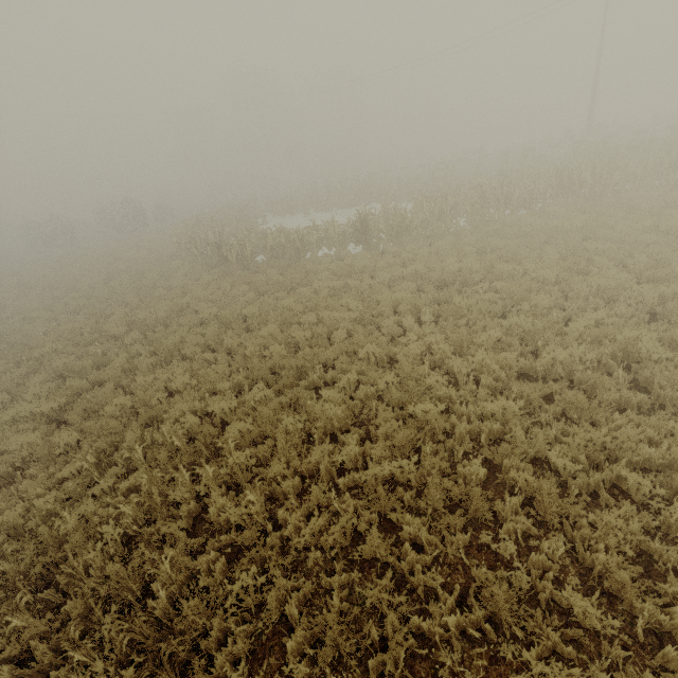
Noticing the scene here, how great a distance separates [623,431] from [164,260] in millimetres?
22807

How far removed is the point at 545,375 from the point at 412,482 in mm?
3879

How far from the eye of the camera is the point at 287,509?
550 centimetres

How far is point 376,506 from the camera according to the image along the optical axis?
5.10m

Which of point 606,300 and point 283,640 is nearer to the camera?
point 283,640

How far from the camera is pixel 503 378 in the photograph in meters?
6.87

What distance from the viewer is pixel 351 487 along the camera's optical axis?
5.68m

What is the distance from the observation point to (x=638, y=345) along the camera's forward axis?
6586mm

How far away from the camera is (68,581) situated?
466 centimetres

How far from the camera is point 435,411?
19.4 ft

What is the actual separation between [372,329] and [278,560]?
6.52 m

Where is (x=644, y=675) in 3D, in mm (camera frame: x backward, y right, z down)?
(-2918, 2631, 2895)

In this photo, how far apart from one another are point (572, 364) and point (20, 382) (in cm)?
1555

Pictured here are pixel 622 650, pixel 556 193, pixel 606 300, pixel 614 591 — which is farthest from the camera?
pixel 556 193

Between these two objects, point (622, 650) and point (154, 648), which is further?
point (154, 648)

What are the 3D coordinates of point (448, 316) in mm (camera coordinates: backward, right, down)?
(-8992, 2908, -604)

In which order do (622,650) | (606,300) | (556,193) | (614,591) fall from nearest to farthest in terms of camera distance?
1. (622,650)
2. (614,591)
3. (606,300)
4. (556,193)

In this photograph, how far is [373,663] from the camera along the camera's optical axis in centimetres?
358

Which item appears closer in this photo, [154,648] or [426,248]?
[154,648]

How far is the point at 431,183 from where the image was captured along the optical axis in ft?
88.7

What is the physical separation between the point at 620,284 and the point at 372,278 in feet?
25.6
